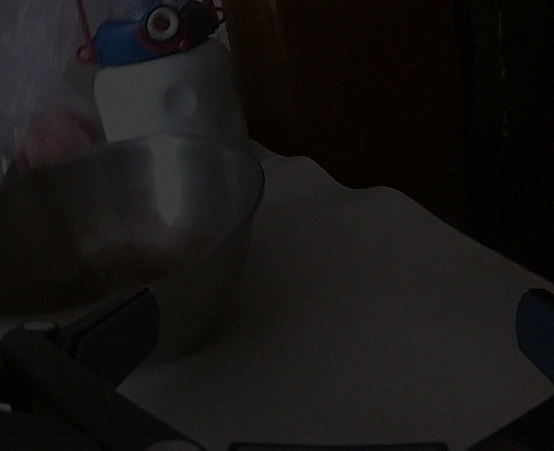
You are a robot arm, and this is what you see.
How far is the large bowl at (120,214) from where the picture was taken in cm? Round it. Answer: 32
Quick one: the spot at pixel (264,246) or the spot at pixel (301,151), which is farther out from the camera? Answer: spot at pixel (301,151)
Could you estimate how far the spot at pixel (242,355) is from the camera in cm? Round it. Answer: 25
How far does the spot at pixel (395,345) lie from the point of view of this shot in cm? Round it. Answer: 23
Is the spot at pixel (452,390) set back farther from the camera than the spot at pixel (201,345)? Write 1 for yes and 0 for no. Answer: 0
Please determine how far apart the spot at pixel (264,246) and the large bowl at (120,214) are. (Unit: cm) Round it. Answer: 9
